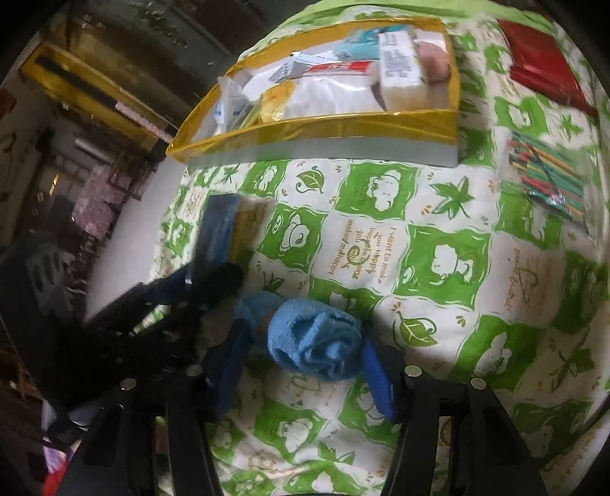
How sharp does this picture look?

Somewhat soft and hazy

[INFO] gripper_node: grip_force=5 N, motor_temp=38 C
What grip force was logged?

The logged grip force was 5 N.

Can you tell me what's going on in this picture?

A dark gripper is positioned around a rolled-up blue cloth on a green and white patterned cover, with a yellow-edged box of assorted items beyond it.

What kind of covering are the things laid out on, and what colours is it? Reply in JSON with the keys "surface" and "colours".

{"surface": "patterned cloth", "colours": ["green", "white"]}

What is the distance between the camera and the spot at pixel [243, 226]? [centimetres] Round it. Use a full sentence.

The depth of the spot at pixel [243, 226] is 18 centimeters.

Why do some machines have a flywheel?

A flywheel stores rotational energy, which helps keep a machine's speed steady.

